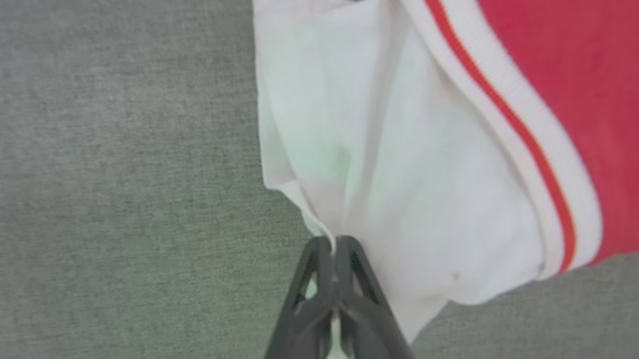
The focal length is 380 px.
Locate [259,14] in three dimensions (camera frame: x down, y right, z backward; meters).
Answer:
(-0.054, -0.019, -0.124)

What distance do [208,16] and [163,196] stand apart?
0.222 ft

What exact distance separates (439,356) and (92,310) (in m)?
0.14

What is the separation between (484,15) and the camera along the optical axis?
0.383ft

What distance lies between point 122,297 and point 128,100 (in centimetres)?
7.7

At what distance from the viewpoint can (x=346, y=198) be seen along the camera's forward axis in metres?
0.12

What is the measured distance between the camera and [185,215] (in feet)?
0.48

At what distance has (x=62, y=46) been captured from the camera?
13.8 centimetres

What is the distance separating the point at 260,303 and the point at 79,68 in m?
0.11

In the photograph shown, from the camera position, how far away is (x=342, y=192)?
124mm

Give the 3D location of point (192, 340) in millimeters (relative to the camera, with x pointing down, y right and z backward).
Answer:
(65, -51, -151)

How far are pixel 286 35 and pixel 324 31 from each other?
0.041 feet

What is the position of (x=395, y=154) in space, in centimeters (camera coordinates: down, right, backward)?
(-0.8, 2.4, -12.1)

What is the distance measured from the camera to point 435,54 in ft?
0.39

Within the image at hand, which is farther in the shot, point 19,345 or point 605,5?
point 19,345

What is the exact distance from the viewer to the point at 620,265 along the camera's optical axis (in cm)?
14.2

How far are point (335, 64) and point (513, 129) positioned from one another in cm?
6.1

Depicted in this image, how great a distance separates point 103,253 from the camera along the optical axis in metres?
0.15

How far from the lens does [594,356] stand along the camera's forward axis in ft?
0.48

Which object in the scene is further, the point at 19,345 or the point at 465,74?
the point at 19,345
